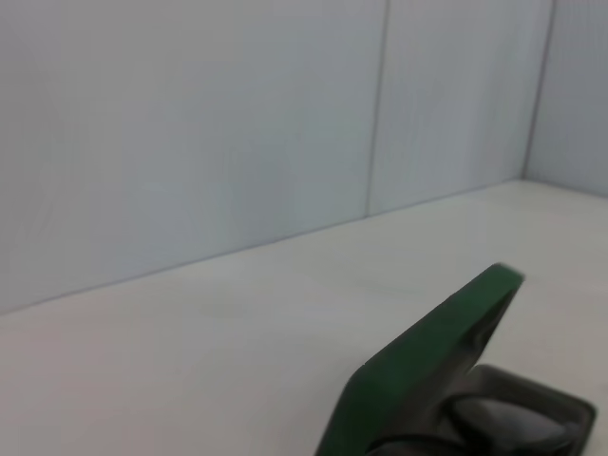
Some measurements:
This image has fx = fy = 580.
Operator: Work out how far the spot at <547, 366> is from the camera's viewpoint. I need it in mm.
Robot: It's roughly 371 mm from the lens.
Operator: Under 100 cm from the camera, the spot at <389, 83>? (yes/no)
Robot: Yes
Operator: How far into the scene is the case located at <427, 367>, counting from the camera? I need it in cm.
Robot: It's roughly 21.0 cm from the lens.
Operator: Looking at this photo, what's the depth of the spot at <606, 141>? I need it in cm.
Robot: That's 81.1 cm.
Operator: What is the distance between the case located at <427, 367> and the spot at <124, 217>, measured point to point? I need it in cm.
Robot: Roughly 28.2 cm.
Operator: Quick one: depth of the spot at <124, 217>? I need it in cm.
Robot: The depth is 42.5 cm.
